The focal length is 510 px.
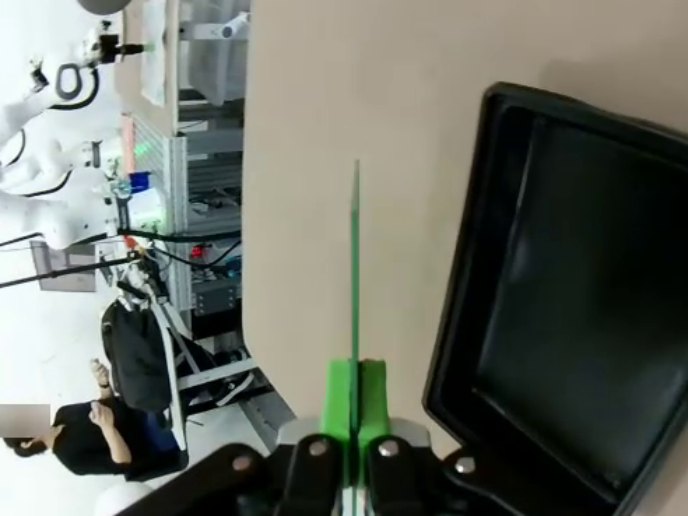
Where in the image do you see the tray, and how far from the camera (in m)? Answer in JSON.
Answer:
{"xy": [614, 326], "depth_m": 0.203}

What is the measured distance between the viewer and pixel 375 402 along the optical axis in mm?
129

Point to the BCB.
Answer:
(355,269)

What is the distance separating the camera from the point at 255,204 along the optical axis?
523 millimetres

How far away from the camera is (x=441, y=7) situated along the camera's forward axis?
10.13 inches

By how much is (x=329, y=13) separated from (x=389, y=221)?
0.168m

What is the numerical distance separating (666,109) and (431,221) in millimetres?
160

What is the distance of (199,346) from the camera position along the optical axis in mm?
2670

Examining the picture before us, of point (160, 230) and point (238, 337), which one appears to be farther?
point (238, 337)

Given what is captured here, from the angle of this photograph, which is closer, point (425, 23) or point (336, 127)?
point (425, 23)

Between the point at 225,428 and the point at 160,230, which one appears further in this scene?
the point at 225,428

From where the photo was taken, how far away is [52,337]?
2666 millimetres

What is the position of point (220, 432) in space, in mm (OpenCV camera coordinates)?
(-902, 1275, 3424)

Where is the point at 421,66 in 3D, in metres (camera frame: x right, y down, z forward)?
(0.046, -0.114, 0.281)

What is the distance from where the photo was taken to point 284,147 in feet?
1.466

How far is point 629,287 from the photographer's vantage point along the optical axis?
7.64 inches

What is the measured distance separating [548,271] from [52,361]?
318.3 centimetres

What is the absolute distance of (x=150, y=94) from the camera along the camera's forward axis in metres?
1.454

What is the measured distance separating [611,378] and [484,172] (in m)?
0.115
